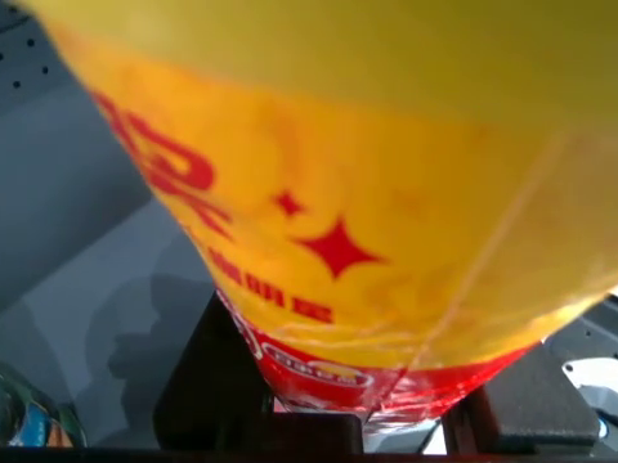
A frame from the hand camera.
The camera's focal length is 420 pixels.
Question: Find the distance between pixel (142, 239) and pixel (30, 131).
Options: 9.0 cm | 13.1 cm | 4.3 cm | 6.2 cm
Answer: 13.1 cm

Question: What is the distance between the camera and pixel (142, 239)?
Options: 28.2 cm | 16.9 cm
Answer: 28.2 cm

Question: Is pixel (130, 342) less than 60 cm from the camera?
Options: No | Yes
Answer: Yes

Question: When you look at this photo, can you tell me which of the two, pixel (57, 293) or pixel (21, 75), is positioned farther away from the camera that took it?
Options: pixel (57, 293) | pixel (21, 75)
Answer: pixel (21, 75)

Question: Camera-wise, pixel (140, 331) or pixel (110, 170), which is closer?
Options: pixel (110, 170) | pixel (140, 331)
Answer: pixel (140, 331)

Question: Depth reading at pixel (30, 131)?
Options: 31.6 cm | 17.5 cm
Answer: 31.6 cm

